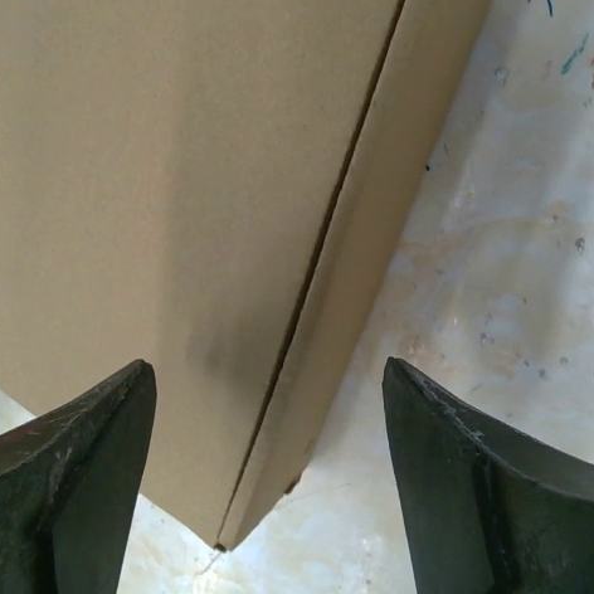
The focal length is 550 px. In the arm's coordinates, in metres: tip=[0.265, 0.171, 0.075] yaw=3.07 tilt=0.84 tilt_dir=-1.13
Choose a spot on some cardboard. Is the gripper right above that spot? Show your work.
Cardboard: at (115, 166)
Spot straight below the gripper: (269, 370)
Error right in the image ≈ -0.051 m
Error up in the image ≈ 0.055 m
Image right, in the arm's axes = (cos(yaw), sin(yaw)) = (cos(3.07), sin(3.07)) = (-0.997, 0.072)
Image up, in the arm's axes = (-sin(yaw), cos(yaw)) = (-0.072, -0.997)
Move = error right · image right + error up · image up = -0.051 · (-0.997, 0.072) + 0.055 · (-0.072, -0.997) = (0.047, -0.059) m
Target = tip + move = (0.265, 0.171) + (0.047, -0.059) = (0.312, 0.112) m
Distance to move = √(0.047² + (-0.059)²) = 0.075 m
Lined up (within 0.02 m)? 0.075 ≥ 0.02, so no
